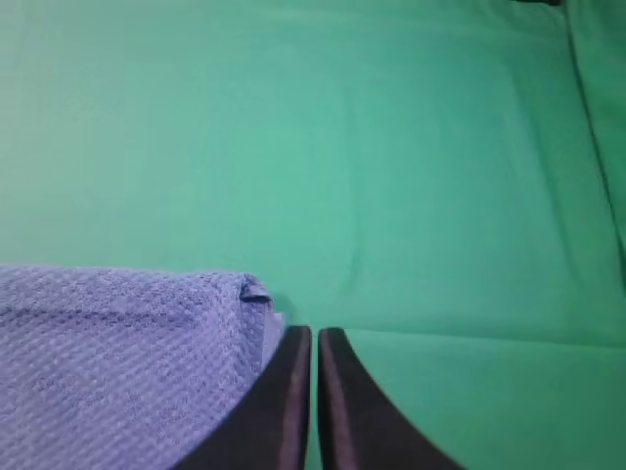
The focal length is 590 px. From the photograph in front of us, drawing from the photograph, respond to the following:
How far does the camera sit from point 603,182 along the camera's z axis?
57.0 centimetres

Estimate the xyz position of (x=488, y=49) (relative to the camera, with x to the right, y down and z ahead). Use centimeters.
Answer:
(18.5, -20.1, 59.5)

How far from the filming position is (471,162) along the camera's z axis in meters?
0.551

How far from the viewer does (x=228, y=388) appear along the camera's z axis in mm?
420

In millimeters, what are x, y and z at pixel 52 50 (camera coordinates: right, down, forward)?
(-213, -171, 511)

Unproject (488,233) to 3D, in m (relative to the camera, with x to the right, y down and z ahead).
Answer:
(0.165, -0.016, 0.531)

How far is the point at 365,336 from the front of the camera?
480 mm

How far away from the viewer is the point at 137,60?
0.523 m

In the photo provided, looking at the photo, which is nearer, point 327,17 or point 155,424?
point 155,424

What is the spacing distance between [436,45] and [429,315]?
0.271 metres

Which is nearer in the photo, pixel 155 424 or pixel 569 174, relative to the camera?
pixel 155 424

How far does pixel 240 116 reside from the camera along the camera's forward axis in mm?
523

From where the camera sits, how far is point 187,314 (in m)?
0.440

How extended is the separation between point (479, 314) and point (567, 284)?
91 millimetres

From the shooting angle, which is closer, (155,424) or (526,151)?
(155,424)

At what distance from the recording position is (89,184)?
0.479 meters

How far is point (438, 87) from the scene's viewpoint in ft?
1.869

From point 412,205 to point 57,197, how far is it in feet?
0.968

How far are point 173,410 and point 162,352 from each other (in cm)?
4.2

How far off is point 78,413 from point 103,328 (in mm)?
60

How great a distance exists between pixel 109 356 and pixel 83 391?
28 mm
